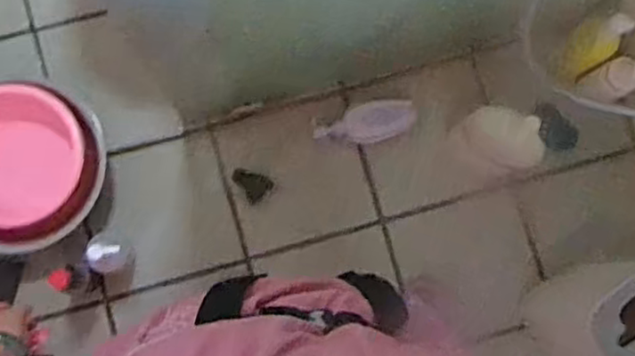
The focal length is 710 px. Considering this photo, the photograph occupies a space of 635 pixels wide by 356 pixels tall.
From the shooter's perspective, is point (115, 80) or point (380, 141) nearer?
point (115, 80)

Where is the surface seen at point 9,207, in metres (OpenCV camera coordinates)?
(-0.613, 0.059, 1.407)

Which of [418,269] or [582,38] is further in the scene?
[418,269]

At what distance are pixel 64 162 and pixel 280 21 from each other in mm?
517

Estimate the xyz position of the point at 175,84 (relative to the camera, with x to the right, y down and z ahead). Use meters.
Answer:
(-0.293, -0.195, 1.462)

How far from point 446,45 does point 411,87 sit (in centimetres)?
11.6

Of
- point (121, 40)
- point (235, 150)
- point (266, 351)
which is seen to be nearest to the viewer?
point (266, 351)

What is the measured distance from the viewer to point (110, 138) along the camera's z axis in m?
1.460

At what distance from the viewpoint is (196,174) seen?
1547 millimetres

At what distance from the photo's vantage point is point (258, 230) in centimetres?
157.5

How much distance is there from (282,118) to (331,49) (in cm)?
18.5

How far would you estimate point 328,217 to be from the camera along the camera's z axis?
61.57 inches

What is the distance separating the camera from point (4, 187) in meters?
1.416

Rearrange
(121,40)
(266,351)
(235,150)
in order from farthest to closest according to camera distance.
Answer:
(235,150) → (121,40) → (266,351)

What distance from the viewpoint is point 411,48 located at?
151.0 centimetres

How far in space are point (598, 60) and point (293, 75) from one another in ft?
2.066

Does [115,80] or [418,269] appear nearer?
[115,80]

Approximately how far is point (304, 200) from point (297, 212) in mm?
30

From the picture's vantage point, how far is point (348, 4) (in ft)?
4.720

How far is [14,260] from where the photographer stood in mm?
1399

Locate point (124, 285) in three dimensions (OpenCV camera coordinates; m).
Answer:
(-0.420, 0.233, 1.541)

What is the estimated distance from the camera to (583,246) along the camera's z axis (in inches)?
63.12

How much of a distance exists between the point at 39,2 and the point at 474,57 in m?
1.000
